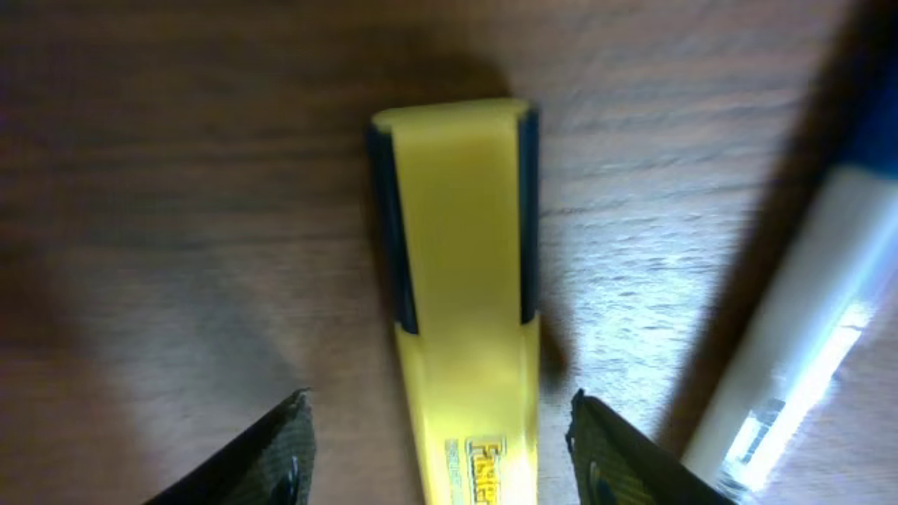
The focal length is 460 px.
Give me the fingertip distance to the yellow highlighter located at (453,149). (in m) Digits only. 0.060
